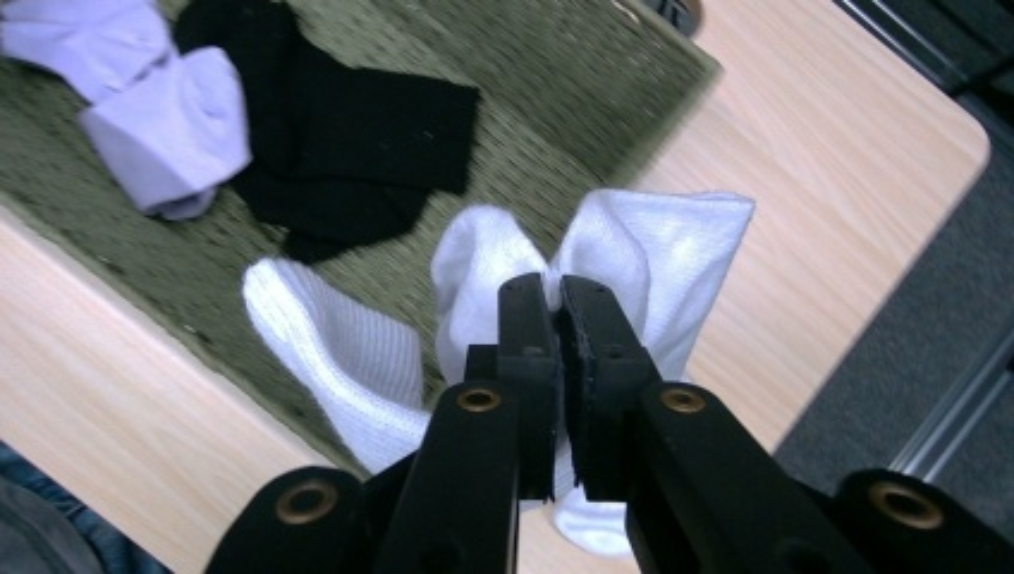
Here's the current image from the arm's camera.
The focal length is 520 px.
How wide is the small sock seen at column 166, row 127, for grasping purposes?
A. 9.3 cm B. 18.3 cm C. 4.7 cm D. 36.1 cm

A. 9.3 cm

